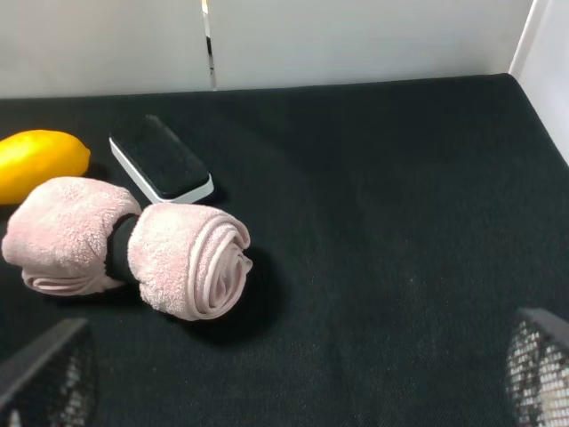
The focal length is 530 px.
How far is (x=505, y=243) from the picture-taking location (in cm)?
46.8

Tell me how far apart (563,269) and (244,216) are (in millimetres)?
278

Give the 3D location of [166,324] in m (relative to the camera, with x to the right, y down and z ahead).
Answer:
(-0.093, 0.086, 0.433)

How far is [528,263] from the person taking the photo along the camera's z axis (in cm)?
45.2

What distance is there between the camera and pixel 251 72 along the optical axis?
651 millimetres

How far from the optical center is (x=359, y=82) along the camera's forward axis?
2.183ft

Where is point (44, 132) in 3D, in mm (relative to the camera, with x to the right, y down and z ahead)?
(-233, -82, 530)

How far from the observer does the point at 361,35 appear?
2.055ft

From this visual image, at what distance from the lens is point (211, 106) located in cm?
63.9

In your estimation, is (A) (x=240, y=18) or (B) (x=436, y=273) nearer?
(B) (x=436, y=273)

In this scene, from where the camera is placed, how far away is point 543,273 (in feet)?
1.460

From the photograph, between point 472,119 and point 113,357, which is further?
point 472,119

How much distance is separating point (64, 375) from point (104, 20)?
0.597 metres

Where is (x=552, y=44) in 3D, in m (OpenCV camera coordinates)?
(0.287, -0.183, 0.576)

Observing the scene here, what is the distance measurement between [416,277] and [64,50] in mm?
481

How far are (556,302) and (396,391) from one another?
0.503 feet

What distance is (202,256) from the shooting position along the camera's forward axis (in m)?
0.382

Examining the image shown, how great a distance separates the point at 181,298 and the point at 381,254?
181mm

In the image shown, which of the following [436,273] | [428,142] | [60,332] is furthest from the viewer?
[428,142]

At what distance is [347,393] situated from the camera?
0.380 metres

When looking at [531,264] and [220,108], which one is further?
[220,108]

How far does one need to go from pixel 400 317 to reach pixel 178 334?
176 mm

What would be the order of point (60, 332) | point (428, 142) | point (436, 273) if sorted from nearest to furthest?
point (60, 332) → point (436, 273) → point (428, 142)
